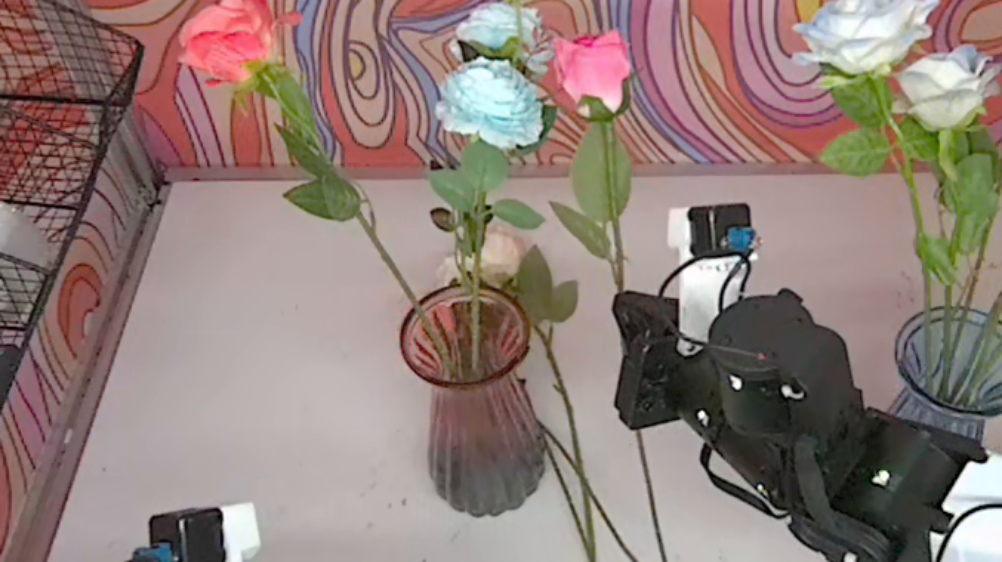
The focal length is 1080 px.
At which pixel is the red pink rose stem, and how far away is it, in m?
(228, 39), 0.735 m
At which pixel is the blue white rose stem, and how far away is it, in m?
(940, 96), 0.744 m
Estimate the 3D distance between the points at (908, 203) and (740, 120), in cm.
49.3
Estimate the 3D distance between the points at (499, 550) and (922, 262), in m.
0.442
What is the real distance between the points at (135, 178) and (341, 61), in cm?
28.5
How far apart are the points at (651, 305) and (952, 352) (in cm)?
27.6
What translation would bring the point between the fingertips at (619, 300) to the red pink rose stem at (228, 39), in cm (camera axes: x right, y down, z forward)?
-26.5, -17.8, -3.2
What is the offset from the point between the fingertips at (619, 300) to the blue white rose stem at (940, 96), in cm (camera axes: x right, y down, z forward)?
22.0, -14.1, -2.3
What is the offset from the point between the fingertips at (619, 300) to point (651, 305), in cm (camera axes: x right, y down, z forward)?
2.1, 0.2, -5.6
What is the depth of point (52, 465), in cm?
104.7
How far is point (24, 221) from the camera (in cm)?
75.3
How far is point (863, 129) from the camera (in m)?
0.740
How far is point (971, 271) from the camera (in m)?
0.814
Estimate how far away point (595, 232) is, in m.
0.754
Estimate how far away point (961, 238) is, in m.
0.795
